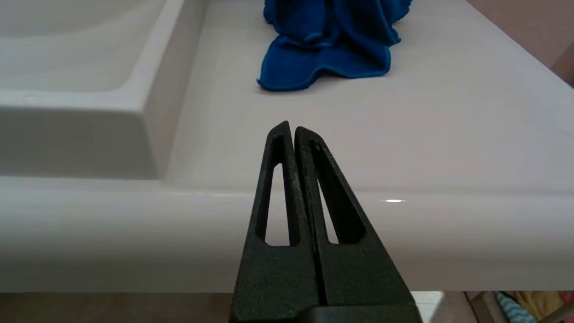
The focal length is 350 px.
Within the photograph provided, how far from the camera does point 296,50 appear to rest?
0.34 metres

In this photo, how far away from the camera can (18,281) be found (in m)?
0.22

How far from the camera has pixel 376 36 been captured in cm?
33.7

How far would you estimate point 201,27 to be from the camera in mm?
381

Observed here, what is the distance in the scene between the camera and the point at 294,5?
0.33 metres

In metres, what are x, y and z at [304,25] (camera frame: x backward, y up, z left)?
(-0.331, 0.130, -0.016)

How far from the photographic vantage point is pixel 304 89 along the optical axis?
310 millimetres

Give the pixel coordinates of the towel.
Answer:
[334, 18]

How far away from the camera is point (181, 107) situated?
11.16 inches

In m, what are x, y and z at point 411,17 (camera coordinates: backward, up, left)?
(-0.439, 0.181, -0.155)

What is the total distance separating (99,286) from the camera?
23.1cm
